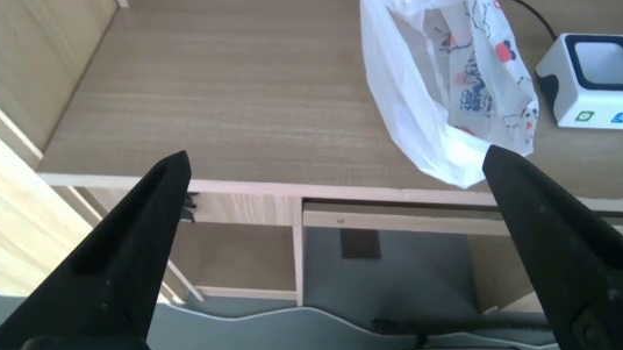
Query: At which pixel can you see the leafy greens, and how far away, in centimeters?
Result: I'd need a view that shows the leafy greens, and this one doesn't.
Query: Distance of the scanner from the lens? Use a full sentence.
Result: Along the camera's viewing axis, the scanner is 47.9 cm out.
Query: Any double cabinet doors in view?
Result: nope
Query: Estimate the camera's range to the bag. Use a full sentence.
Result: The bag appears at a camera distance of 53.8 cm.
